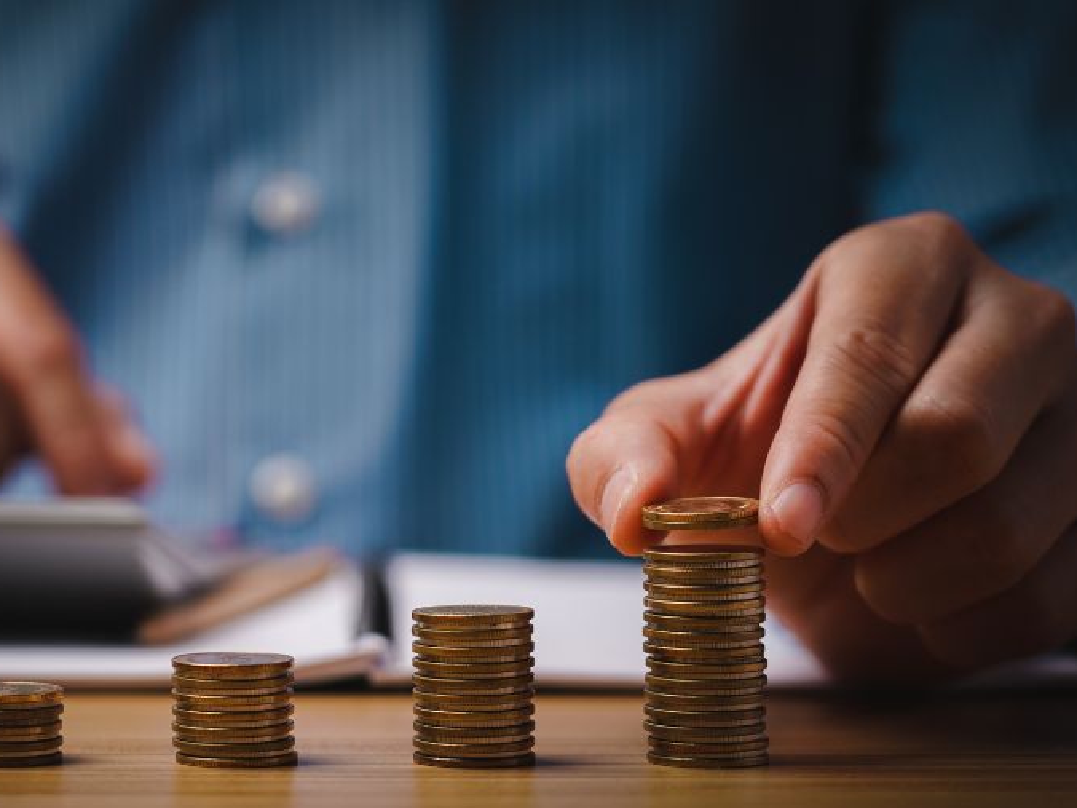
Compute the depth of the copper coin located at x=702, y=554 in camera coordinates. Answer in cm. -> 40.1 cm.
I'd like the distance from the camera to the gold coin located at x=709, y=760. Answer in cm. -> 40.1 cm.
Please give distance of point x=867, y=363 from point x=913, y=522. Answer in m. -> 0.033 m.
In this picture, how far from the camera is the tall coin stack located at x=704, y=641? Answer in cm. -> 40.2 cm.
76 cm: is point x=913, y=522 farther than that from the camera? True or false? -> False.
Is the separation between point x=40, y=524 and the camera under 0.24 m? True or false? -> False.
